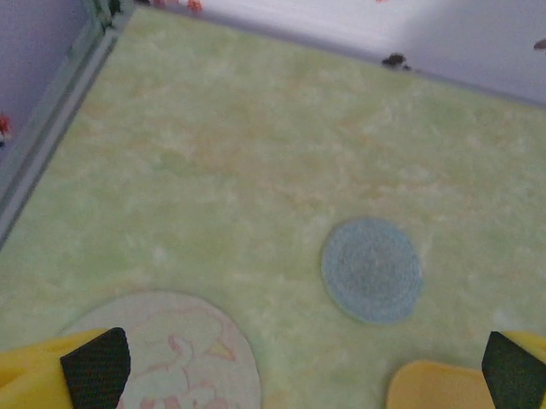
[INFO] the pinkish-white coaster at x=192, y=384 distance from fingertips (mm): 252
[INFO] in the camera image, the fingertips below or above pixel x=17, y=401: above
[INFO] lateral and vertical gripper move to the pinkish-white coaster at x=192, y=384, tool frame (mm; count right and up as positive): -92, -200
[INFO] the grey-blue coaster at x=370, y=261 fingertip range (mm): 285
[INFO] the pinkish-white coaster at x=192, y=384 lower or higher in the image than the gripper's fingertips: lower
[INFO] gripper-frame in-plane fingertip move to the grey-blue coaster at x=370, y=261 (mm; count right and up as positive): 65, -154
